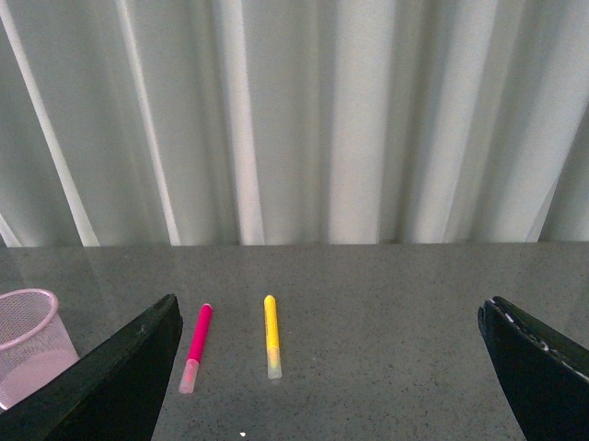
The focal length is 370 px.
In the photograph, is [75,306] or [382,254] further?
[382,254]

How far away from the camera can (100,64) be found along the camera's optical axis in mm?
545

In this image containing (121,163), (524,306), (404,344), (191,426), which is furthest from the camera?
(121,163)

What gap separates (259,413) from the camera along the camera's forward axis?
0.378 metres

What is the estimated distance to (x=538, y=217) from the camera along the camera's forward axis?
0.649m

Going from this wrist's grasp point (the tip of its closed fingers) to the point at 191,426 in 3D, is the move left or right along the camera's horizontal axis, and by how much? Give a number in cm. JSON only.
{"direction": "left", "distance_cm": 11.2}

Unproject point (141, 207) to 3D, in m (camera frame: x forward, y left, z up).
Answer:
(0.680, 0.286, 0.033)

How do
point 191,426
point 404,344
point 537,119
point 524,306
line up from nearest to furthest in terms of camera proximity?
point 191,426 < point 404,344 < point 524,306 < point 537,119

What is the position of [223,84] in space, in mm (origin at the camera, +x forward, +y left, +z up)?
(544, 107, 210)

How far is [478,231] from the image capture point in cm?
70.2

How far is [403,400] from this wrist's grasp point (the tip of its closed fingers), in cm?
35.0

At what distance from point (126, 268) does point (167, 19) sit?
1.279 feet

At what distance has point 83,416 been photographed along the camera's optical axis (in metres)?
0.062

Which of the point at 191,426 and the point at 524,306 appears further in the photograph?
the point at 524,306

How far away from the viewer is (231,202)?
0.668 metres

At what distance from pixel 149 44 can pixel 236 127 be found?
0.160 meters

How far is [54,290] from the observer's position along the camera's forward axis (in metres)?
0.566

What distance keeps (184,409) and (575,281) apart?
0.592m

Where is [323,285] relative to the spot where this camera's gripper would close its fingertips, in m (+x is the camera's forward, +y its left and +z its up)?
(0.466, -0.036, -0.071)

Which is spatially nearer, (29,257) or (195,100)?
(195,100)

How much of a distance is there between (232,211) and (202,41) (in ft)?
0.937

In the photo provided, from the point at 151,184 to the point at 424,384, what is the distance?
524 millimetres

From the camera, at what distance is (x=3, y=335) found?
38.1 cm

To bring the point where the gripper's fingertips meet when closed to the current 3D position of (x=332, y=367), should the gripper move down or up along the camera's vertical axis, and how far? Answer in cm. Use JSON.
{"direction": "down", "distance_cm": 14.4}

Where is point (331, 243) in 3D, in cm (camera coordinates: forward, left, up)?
(69.0, -6.9, -3.4)

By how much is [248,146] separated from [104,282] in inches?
12.48

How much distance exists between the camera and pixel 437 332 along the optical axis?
47.4 cm
